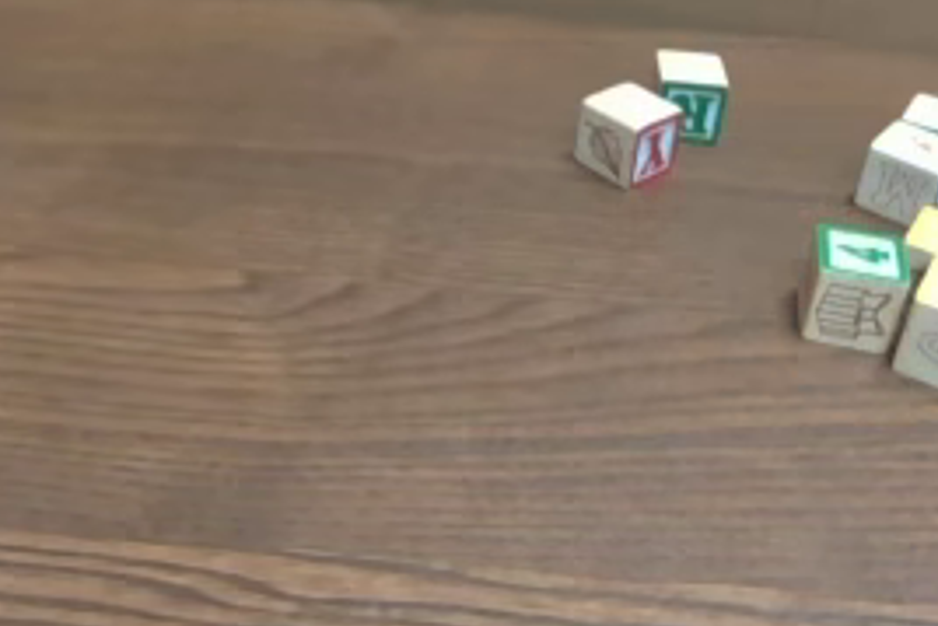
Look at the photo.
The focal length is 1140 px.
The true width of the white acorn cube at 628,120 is 4.0 cm.
